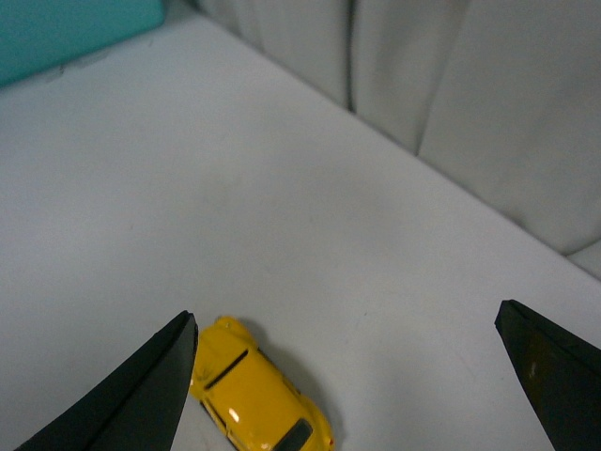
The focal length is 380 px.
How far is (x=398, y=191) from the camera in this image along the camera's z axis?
33.0 centimetres

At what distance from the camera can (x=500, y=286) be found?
27.8 centimetres

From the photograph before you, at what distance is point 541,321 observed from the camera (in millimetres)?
84

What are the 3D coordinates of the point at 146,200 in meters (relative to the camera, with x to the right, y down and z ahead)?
(-0.133, -0.025, 0.323)

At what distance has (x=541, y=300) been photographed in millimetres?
272

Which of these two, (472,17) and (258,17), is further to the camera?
(258,17)

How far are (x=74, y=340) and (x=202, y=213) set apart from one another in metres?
0.130

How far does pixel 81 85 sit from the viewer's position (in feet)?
1.373

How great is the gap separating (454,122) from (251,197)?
173mm

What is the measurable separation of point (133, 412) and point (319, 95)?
384mm

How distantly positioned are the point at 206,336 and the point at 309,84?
30.0 cm

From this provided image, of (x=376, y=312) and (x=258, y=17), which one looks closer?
(x=376, y=312)

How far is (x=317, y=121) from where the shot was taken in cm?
38.4

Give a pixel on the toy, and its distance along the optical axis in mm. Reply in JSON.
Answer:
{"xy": [258, 395], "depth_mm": 190}

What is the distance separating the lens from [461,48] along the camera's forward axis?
234 mm

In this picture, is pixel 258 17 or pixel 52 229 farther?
pixel 258 17

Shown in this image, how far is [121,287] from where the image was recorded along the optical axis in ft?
0.900

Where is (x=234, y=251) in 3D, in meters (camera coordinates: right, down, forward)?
(-0.052, 0.017, 0.292)
